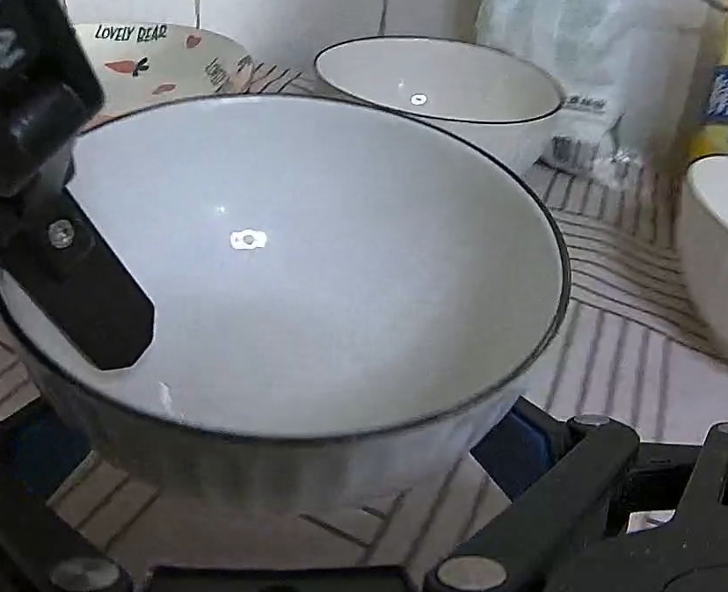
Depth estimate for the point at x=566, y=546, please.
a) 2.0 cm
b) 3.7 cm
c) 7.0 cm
c
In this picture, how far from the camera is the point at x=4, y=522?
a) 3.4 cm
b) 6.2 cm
b
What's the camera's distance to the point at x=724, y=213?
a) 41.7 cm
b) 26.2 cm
b
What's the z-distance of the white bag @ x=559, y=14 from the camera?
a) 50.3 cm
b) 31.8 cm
b
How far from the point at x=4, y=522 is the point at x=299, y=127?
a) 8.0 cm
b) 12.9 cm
b
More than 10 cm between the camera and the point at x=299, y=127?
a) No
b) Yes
b
